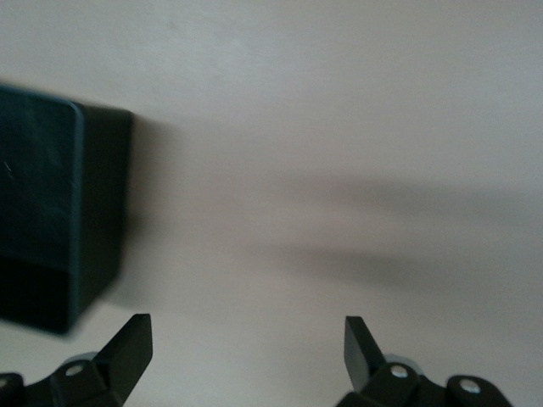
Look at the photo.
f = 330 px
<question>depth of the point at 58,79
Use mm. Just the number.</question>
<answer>371</answer>
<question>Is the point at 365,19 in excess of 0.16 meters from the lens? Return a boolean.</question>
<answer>true</answer>
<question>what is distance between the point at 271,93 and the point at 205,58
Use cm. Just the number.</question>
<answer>7.9</answer>
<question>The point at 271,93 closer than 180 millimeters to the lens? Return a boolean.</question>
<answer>false</answer>
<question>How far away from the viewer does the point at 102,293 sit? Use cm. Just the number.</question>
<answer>36.9</answer>
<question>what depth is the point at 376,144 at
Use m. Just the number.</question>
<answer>0.347</answer>
